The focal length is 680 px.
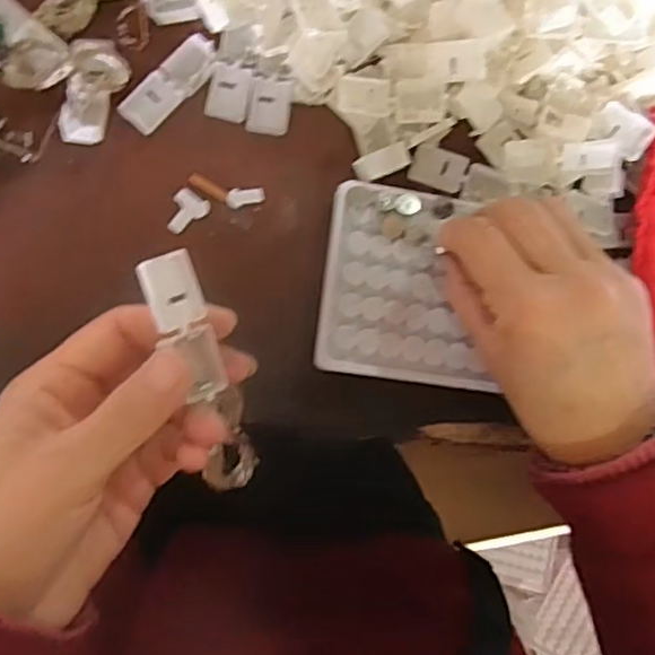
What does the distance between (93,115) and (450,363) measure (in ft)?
0.710

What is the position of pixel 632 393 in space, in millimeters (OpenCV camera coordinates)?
(125, 27, 280)

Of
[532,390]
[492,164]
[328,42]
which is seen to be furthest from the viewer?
[492,164]

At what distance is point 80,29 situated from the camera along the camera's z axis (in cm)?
33.7

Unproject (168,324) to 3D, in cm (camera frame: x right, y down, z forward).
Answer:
(-5.9, -0.1, 25.3)

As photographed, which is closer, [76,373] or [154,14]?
[76,373]

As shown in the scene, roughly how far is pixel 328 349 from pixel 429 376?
0.052 meters

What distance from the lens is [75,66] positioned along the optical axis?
326mm

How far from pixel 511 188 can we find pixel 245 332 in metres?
0.158

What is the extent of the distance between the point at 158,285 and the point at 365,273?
11.9cm

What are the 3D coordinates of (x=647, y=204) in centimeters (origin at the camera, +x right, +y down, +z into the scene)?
(16.7, -6.4, 35.4)

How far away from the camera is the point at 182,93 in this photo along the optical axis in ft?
1.119

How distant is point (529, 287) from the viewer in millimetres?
266

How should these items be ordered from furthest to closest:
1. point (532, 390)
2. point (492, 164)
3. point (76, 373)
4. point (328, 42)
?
point (492, 164) > point (328, 42) > point (532, 390) > point (76, 373)

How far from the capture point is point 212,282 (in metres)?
0.342

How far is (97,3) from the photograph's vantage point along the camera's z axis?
33.7cm

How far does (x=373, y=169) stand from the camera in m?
0.350

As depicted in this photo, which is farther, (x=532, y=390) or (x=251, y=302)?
(x=251, y=302)

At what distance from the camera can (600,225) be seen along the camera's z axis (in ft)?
1.213

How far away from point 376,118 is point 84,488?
226 mm

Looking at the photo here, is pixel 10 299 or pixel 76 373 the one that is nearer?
pixel 76 373

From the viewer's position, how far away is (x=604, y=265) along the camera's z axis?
280 millimetres

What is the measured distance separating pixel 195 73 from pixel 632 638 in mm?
331
